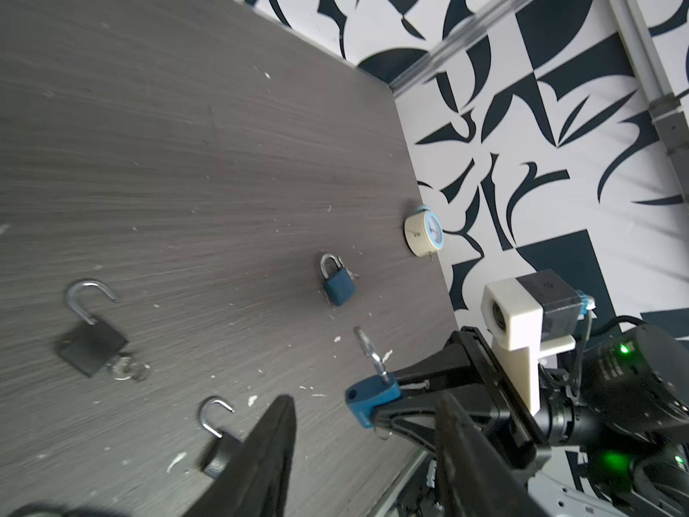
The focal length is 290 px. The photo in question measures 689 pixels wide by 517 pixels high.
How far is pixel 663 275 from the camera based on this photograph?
479 millimetres

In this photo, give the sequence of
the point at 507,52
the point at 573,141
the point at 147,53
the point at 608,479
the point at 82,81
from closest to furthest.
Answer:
the point at 608,479 → the point at 82,81 → the point at 147,53 → the point at 573,141 → the point at 507,52

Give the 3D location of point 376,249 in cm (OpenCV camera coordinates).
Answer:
(6.2, -1.8, 53.5)

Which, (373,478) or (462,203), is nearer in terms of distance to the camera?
(373,478)

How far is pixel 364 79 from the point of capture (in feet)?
2.139

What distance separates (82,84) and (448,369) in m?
0.403

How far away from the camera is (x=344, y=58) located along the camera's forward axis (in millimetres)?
625

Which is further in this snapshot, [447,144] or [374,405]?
[447,144]

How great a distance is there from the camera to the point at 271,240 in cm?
38.4

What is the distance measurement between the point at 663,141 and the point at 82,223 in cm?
79.0

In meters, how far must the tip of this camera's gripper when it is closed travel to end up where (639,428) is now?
0.223

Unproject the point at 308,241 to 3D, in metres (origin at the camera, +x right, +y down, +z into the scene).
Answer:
(-0.051, -0.024, 0.425)

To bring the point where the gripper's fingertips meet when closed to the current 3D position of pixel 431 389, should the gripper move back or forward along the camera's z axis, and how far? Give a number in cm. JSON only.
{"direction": "forward", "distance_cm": 12.2}

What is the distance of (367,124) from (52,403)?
0.594m

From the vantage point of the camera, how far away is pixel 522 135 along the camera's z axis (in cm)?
60.2

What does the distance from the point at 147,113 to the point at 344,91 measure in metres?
0.387

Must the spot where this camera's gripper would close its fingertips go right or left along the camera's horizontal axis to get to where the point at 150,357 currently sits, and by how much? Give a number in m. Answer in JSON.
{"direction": "left", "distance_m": 0.176}

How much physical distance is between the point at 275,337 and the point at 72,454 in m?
0.178

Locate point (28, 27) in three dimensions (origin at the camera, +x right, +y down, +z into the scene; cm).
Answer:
(-27.6, -18.9, 26.3)

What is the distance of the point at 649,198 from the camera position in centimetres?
47.9

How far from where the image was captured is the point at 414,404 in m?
0.199

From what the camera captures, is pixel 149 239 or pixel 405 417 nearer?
pixel 405 417

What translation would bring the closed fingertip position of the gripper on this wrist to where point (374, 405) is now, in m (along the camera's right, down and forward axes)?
(0.017, 0.047, 0.106)

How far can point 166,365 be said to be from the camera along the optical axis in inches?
10.94

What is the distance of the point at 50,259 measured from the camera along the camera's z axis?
0.794 feet

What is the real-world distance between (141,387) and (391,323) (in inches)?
14.18

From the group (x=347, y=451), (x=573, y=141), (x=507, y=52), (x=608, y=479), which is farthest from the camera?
(x=507, y=52)
